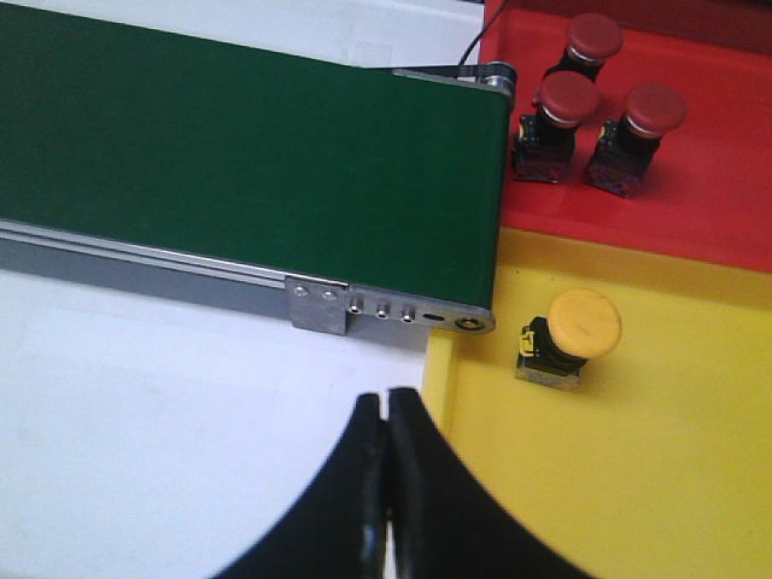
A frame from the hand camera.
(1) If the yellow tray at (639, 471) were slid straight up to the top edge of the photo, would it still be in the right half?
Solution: yes
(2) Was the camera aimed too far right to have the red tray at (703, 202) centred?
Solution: no
